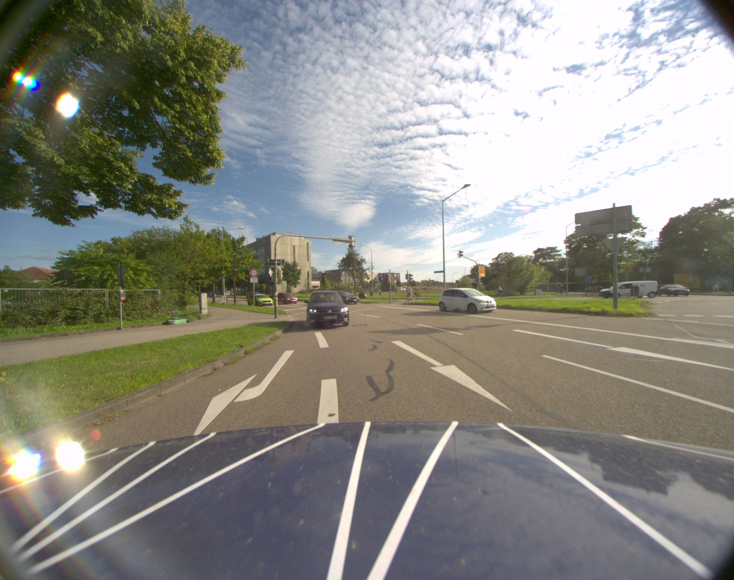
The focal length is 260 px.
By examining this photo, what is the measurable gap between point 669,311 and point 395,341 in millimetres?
15384

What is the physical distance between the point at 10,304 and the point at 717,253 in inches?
4402

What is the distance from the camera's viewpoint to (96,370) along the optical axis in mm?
5774

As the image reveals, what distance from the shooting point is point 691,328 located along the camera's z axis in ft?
27.8

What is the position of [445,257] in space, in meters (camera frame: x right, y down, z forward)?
(7.15, -3.30, 23.96)

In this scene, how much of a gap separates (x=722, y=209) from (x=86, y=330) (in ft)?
255

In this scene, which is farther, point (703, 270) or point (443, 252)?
point (703, 270)

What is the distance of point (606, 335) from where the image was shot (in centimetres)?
798

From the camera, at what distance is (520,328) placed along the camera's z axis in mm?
9941

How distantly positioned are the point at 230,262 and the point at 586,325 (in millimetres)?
31263

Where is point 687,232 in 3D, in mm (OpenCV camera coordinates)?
(55811, -10532, 45087)

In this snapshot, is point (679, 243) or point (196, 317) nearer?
point (196, 317)

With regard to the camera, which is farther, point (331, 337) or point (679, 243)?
point (679, 243)

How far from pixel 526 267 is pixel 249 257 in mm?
42236

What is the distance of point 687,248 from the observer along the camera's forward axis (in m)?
44.7

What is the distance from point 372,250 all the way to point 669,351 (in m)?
45.7

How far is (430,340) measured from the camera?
8.48 m

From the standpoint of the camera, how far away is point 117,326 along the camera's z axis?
12509mm

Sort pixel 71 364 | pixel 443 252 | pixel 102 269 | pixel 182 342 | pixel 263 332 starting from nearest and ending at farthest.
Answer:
pixel 71 364 < pixel 182 342 < pixel 263 332 < pixel 102 269 < pixel 443 252

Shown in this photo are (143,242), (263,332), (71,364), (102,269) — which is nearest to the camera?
(71,364)

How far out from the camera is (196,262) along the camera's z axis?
2734 cm

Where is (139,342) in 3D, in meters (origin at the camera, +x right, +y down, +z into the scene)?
(-7.91, 1.72, 8.92)

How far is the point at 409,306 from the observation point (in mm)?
22325
